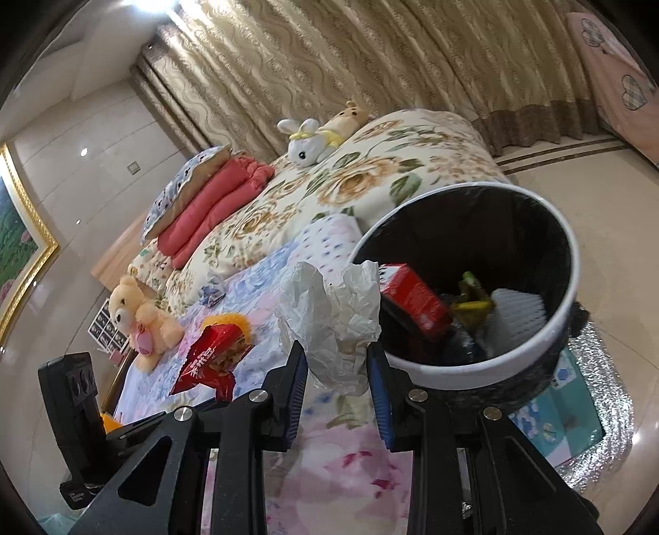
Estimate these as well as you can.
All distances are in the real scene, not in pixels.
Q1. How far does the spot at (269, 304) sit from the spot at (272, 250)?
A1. 24.4 cm

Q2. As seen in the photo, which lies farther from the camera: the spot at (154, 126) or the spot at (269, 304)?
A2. The spot at (154, 126)

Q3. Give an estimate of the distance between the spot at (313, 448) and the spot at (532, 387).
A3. 16.4 cm

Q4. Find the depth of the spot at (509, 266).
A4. 22.6 cm

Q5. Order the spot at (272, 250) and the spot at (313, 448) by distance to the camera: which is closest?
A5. The spot at (313, 448)

